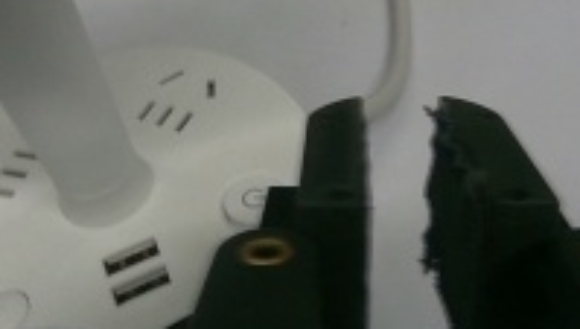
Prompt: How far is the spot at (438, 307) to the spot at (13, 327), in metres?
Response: 0.106m or so.

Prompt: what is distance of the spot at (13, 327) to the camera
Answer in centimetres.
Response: 14.9cm, roughly.

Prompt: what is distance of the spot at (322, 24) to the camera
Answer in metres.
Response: Roughly 0.250m from the viewpoint.

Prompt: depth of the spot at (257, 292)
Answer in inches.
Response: 2.7in or so.

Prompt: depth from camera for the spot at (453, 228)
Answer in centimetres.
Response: Its depth is about 9.1cm.

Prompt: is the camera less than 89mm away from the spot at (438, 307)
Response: No.

